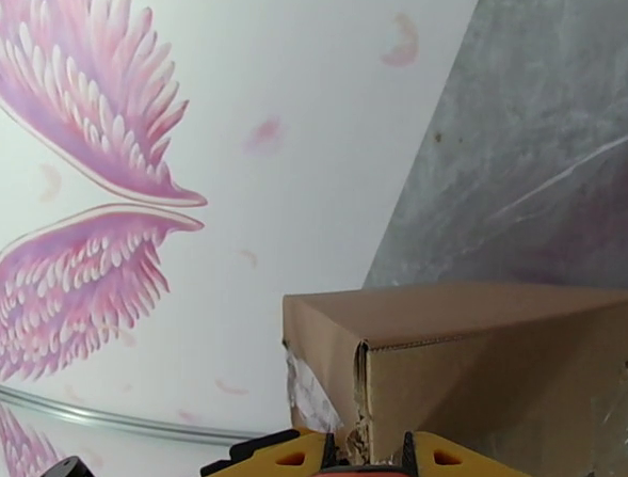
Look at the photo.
Q: Determine whether the spot at pixel (142, 83) or the spot at pixel (509, 239) is closer to the camera.
A: The spot at pixel (509, 239).
Q: Does the spot at pixel (168, 473) lie farther from the camera than the spot at pixel (125, 120)?
A: Yep.
Q: How far does the camera sit from the spot at pixel (69, 73)?
A: 485 mm.
Q: Compute the depth of the spot at pixel (103, 193) in camera coordinates.
A: 596 mm.
Q: Based on this photo, what's the distance between the spot at pixel (125, 120) and the spot at pixel (69, 73)?
A: 106 mm.
Q: At what distance from the camera does the spot at pixel (616, 161) appear?
A: 251 mm.
